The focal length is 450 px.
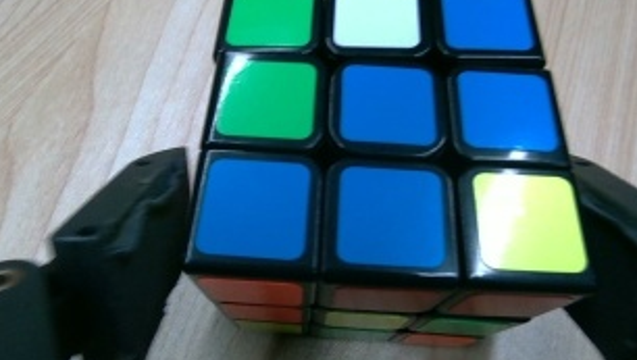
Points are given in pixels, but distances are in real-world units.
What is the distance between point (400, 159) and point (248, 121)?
0.025m

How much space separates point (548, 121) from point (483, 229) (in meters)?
0.023

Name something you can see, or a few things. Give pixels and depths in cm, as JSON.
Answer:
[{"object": "colour-scrambled puzzle cube", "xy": [388, 125], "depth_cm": 7.3}]

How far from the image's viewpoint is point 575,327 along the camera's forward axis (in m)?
0.109

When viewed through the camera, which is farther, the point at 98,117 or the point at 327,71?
the point at 98,117

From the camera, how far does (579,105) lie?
0.140 m

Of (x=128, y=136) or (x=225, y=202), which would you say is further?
(x=128, y=136)

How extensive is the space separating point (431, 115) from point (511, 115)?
0.013 m

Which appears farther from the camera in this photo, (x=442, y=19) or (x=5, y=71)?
(x=5, y=71)

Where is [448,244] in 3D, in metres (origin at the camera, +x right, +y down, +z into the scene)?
(0.019, 0.009, 0.064)

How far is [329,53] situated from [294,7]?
0.042ft

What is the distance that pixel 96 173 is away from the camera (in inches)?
5.11

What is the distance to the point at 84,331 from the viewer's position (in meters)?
0.068

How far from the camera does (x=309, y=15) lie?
0.275 feet

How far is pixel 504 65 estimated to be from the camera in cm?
8.0

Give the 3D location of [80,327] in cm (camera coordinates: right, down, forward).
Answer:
(-3.6, 2.2, 6.8)

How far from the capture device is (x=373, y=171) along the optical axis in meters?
0.069

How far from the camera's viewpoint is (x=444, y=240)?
0.211ft
